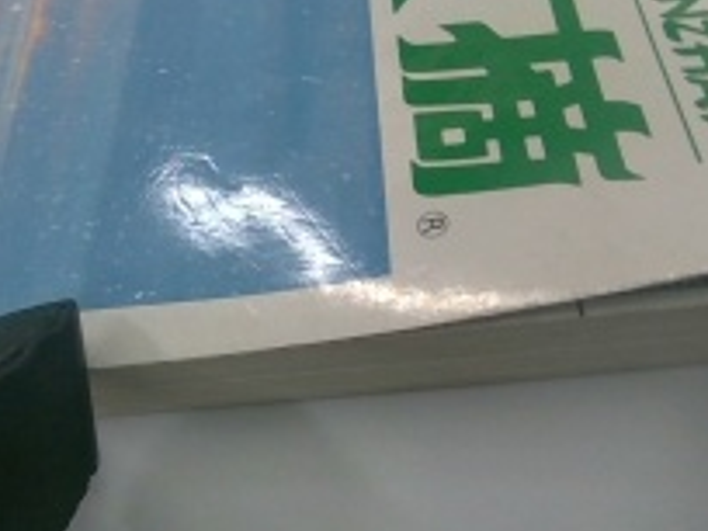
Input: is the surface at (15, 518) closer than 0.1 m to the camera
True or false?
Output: true
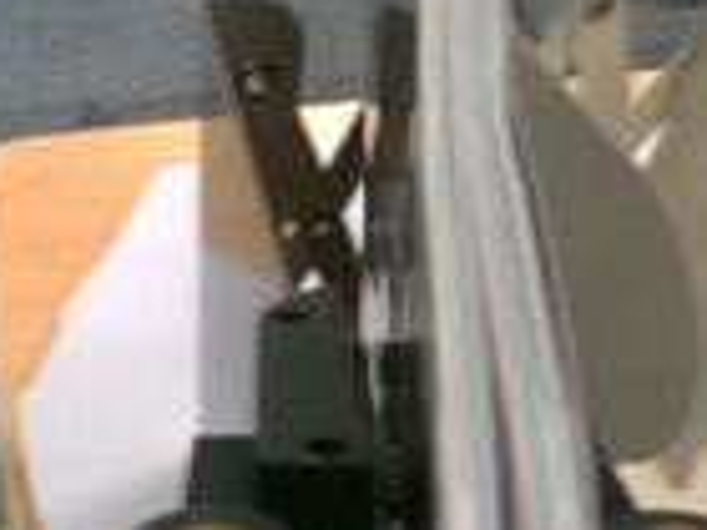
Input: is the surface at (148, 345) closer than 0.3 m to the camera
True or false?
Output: false
